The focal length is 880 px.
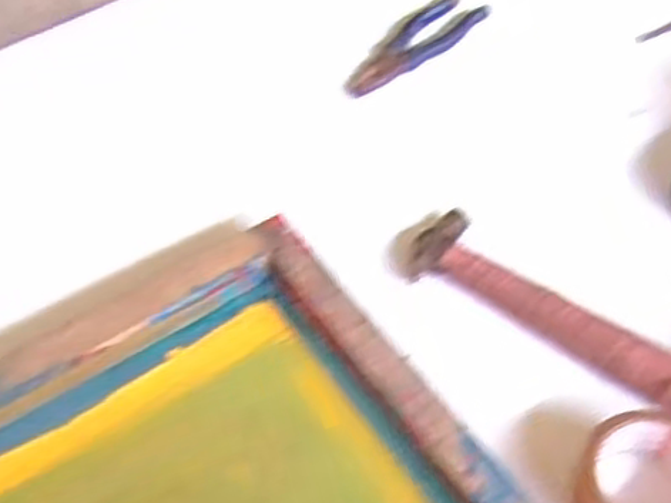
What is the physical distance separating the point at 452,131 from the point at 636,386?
30.5cm

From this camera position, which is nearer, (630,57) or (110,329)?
(110,329)

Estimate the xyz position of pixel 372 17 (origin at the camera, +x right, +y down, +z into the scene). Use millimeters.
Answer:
(39, -242, 909)

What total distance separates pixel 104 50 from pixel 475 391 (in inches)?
20.61

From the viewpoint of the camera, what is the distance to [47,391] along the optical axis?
0.631m

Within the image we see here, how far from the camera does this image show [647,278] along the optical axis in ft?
2.281

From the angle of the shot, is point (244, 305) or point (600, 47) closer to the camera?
point (244, 305)

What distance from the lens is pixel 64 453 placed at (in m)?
0.633

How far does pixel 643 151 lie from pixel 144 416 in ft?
1.628

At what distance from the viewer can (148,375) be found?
2.171 ft

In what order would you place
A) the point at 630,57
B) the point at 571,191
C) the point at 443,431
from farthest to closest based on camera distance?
the point at 630,57 > the point at 571,191 > the point at 443,431

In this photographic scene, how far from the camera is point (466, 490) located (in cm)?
58.7

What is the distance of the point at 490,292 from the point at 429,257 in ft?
0.191

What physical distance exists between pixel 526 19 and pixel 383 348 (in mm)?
437

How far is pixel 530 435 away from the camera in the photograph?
25.51 inches

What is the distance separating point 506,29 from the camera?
0.895 m

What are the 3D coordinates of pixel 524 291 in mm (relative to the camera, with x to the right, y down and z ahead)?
(151, 32, 694)

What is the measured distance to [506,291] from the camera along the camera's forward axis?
700 mm

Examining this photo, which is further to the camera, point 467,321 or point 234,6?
point 234,6

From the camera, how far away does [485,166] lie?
80.9cm

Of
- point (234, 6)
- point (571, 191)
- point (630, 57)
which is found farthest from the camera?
point (234, 6)

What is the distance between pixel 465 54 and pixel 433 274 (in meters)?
0.272

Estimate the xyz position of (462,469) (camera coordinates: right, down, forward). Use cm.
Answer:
(8.6, 14.7, 59.1)
